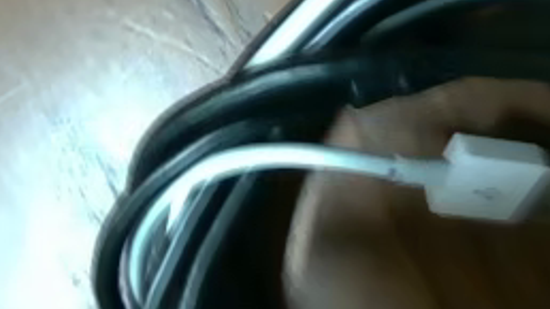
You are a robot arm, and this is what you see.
Between pixel <15, 273> and pixel <209, 297>, the one lying at greater depth is pixel <15, 273>.
Of pixel <431, 222> and pixel <470, 67>, the shallower in depth is pixel <470, 67>.
Measured in 3D, the distance from pixel <544, 116> to pixel <15, 273> is 11 centimeters.
A string stretched from pixel <209, 297> to pixel <470, 67> would measure 5 centimeters.
Pixel <75, 9> is at a depth of 13 centimeters.
